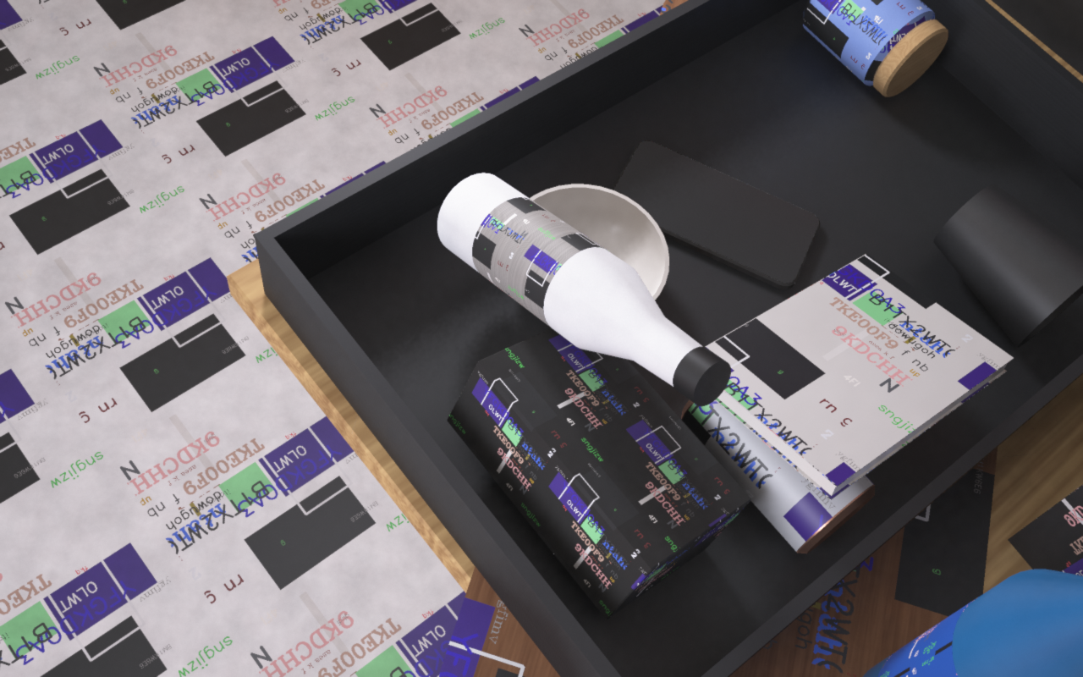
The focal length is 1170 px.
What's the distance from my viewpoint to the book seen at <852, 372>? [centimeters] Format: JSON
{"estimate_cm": 75.1}
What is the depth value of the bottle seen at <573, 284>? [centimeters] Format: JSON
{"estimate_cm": 70.2}
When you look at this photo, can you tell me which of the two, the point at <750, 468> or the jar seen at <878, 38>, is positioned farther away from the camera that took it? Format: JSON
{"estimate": "jar seen at <878, 38>"}
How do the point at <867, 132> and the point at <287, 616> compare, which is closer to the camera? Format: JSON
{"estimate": "point at <867, 132>"}
